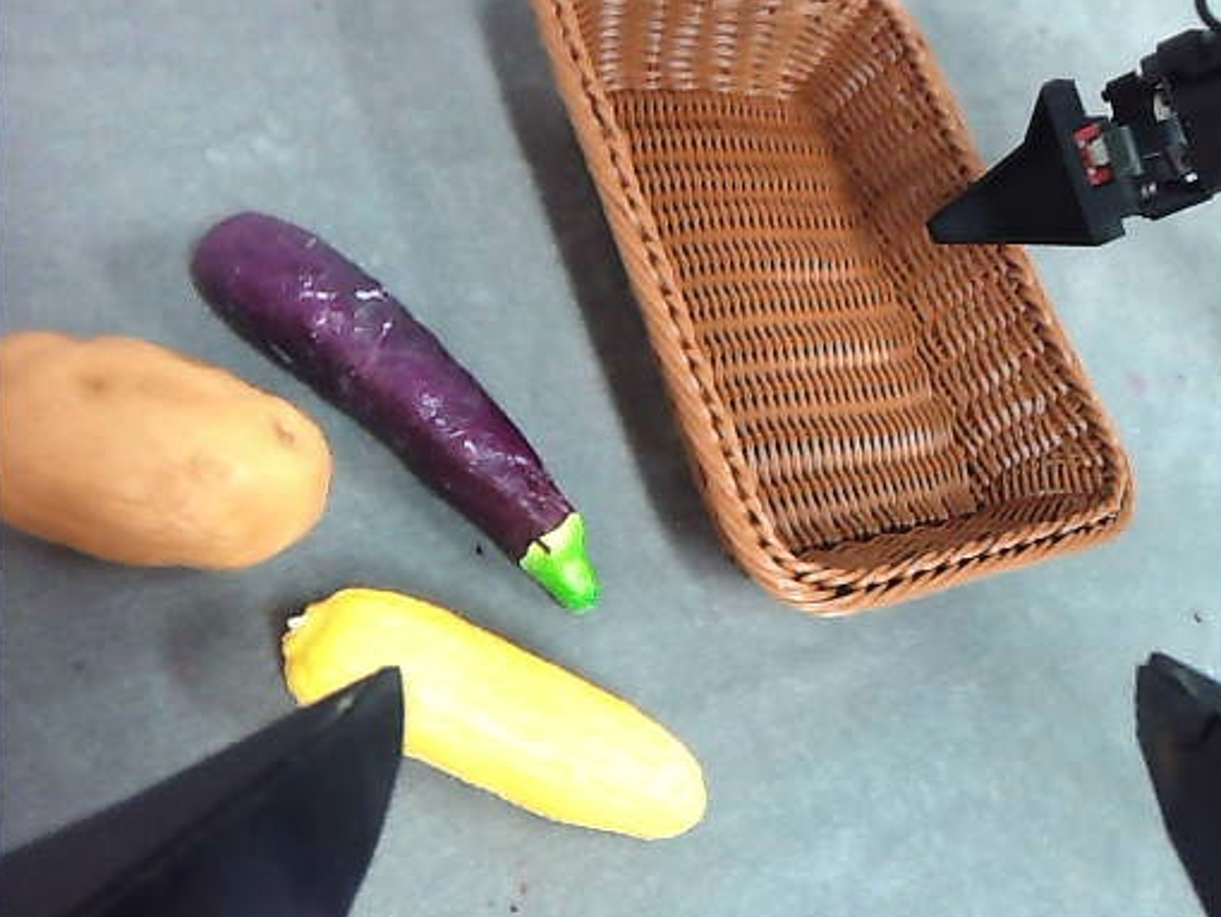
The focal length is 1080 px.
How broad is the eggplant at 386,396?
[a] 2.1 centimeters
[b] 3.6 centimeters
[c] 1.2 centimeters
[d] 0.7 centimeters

b

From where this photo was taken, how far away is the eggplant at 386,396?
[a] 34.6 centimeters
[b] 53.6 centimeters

a

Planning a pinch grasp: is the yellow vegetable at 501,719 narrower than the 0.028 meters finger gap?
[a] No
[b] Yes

a

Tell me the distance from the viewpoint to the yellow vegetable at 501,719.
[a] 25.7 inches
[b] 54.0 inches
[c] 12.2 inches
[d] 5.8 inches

c

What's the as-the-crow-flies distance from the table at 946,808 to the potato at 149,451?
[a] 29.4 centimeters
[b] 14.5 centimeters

a

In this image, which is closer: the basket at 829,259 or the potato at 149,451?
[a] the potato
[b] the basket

a

